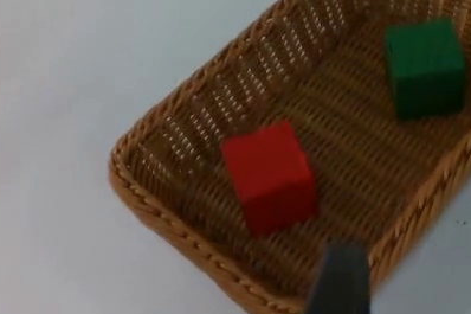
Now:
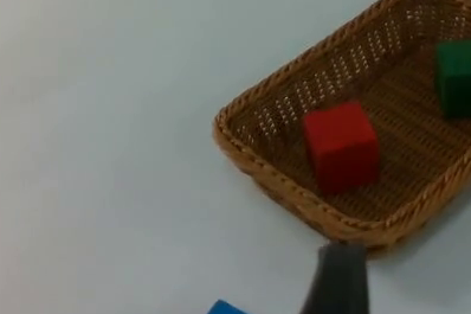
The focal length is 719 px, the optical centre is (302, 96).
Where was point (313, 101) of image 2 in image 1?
[238, 107]
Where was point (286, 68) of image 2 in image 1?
[201, 73]
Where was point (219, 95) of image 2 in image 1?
[128, 93]
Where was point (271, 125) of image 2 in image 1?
[187, 145]
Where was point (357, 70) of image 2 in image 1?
[292, 59]
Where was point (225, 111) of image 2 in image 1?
[124, 143]
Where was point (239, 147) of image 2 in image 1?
[141, 197]
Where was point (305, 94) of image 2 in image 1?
[228, 100]
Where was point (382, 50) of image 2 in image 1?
[321, 29]
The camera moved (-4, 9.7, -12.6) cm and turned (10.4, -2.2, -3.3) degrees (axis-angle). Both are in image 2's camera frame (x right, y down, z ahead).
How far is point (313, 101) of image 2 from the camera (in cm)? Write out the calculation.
Match in image 1: (238, 107)
Lens distortion: small
Without the rotation = (238, 107) rotated by (-10.4, 2.2, 3.3) degrees = (261, 236)
Disparity in y = 236 − 101 = 135 px
Pixels from centre = 236 − 96 = 140 px
Depth = (focal length × move down − pixels from centre × move ahead) / disparity = (719 × 9.7 − 140 × (-12.6)) / 135 = (6974.3 − (-1764)) / 135 = 8738.3 / 135 = 64.7 cm
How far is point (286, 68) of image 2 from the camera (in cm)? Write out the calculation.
Match in image 1: (201, 73)
Lens distortion: small
Without the rotation = (201, 73) rotated by (-10.4, 2.2, 3.3) degrees = (226, 199)
Disparity in y = 199 − 68 = 131 px
Pixels from centre = 199 − 96 = 103 px
Depth = (focal length × move down − pixels from centre × move ahead) / disparity = (719 × 9.7 − 103 × (-12.6)) / 131 = (6974.3 − (-1297.8)) / 131 = 8272.1 / 131 = 63.1 cm
